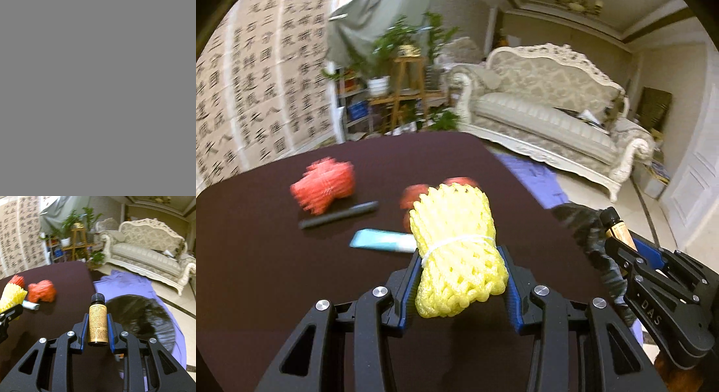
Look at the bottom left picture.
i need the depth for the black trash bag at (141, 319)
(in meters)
0.335 meters
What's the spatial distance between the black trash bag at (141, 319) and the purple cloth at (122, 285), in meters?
0.996 meters
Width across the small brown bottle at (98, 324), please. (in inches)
0.9 inches
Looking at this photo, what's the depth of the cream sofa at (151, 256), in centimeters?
117.1 centimeters
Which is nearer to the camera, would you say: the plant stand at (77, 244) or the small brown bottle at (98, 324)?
The small brown bottle
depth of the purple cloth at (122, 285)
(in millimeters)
1291 millimeters
